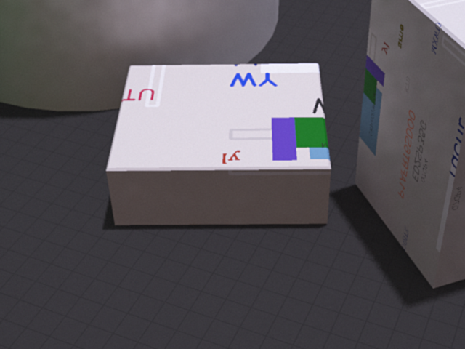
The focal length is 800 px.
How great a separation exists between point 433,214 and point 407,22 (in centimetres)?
6.5

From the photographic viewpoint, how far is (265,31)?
0.42 meters

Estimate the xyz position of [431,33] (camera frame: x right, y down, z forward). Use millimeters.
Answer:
(62, -44, 246)

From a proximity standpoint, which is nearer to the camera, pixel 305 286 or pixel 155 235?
pixel 305 286

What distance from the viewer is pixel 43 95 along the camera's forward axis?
37.6cm

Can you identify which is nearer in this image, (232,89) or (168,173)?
(168,173)

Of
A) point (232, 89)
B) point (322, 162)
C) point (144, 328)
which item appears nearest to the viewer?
point (144, 328)

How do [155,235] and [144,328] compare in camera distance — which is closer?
[144,328]

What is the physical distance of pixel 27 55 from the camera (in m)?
0.36

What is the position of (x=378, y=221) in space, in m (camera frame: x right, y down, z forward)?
(0.058, 0.019, 0.315)

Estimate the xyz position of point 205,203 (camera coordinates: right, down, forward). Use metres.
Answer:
(-0.010, 0.011, 0.308)

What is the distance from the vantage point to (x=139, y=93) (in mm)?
338

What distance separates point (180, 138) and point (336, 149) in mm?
77

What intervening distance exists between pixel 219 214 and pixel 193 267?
25 mm

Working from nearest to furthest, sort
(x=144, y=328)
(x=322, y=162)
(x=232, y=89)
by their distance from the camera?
(x=144, y=328) → (x=322, y=162) → (x=232, y=89)

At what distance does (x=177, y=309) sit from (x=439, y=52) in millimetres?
125

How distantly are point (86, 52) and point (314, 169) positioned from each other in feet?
0.41

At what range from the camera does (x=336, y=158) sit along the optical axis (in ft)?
1.14

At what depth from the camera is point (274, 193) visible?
304 millimetres

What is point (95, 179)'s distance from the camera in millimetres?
340

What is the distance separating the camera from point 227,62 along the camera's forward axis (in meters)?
0.40

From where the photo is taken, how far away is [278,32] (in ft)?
1.42

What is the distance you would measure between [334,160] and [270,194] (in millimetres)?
53
